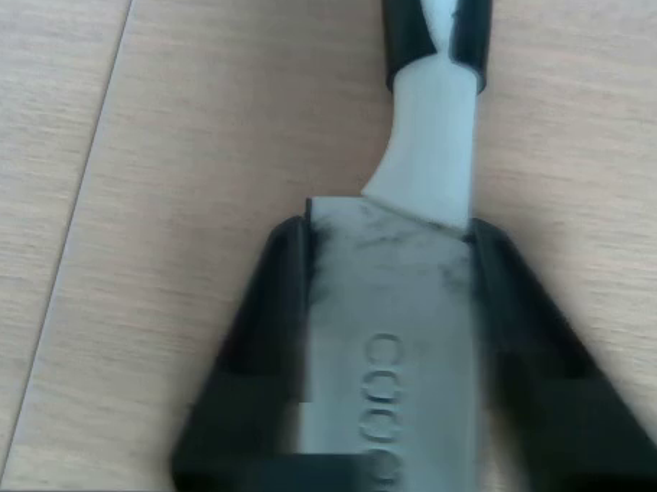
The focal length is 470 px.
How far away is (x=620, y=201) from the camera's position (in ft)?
0.446

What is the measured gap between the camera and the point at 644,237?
133 millimetres

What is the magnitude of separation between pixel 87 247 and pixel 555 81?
0.152m

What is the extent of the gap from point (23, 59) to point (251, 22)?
0.073 meters

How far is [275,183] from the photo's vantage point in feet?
0.460

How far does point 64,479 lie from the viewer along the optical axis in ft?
0.406

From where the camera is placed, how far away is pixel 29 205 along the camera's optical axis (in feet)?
0.462

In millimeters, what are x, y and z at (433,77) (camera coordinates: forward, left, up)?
(126, -29, 46)

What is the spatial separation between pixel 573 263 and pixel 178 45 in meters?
0.140

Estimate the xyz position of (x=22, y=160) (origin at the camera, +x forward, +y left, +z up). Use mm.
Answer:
(144, 91, 26)

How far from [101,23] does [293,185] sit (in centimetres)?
8.5

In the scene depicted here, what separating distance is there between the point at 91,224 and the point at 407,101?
97 mm

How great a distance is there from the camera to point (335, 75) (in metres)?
0.148

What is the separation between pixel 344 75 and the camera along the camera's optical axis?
0.148 meters

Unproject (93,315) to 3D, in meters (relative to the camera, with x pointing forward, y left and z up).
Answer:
(0.133, 0.065, -0.019)

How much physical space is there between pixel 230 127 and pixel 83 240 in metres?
0.054

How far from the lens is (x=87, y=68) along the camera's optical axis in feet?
0.495

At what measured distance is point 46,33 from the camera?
154mm
